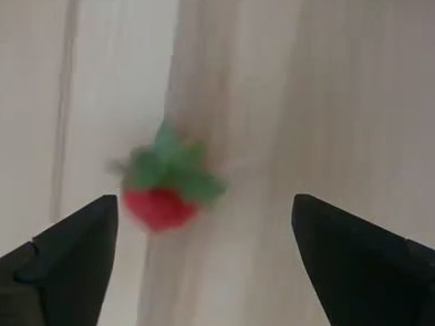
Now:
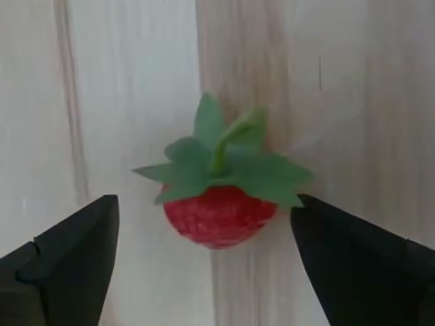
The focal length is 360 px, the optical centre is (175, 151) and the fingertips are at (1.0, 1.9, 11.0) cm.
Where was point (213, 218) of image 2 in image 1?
[156, 209]
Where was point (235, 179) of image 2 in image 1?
[176, 183]
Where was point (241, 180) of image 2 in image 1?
[180, 185]
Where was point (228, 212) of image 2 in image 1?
[168, 206]
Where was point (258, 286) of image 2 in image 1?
[179, 264]
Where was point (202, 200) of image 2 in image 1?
[151, 194]
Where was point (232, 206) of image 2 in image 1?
[171, 202]
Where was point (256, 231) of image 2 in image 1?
[184, 222]
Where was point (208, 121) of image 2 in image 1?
[164, 141]
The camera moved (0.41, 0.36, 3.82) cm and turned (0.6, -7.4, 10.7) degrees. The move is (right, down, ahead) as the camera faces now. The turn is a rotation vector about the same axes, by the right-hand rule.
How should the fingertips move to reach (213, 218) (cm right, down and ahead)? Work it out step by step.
Same point in image 1: (156, 209)
Lens distortion: small
Without the rotation = (156, 209) rotated by (-0.6, 7.4, -10.7) degrees = (214, 211)
Parallax in y = 211 - 218 = -7 px, too small to triangulate
Depth by eye ≈ 10.2 cm
Right of the camera = (x - centre x) · depth / focal length = (213 - 175) · 10.2 / 360 = 1.1 cm
Down from the camera = (y - centre y) · depth / focal length = (218 - 151) · 10.2 / 360 = 1.9 cm
From the fingertips = (right, down, depth) - fingertips = (1.1, 1.9, 10.2) - (1.0, 1.9, 11.0) = (0.1, 0.0, -0.8) cm
Between the fingers? yes
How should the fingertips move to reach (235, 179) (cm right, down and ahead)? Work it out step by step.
Same point in image 1: (176, 183)
Lens distortion: small
Without the rotation = (176, 183) rotated by (-0.6, 7.4, -10.7) degrees = (229, 182)
Parallax in x = 229 - 235 = -6 px, too small to triangulate
Depth by eye ≈ 10.3 cm
Right of the camera = (x - centre x) · depth / focal length = (235 - 175) · 10.3 / 360 = 1.7 cm
Down from the camera = (y - centre y) · depth / focal length = (179 - 151) · 10.3 / 360 = 0.8 cm
From the fingertips = (right, down, depth) - fingertips = (1.7, 0.8, 10.3) - (1.0, 1.9, 11.0) = (0.7, -1.1, -0.7) cm
Between the fingers? maybe
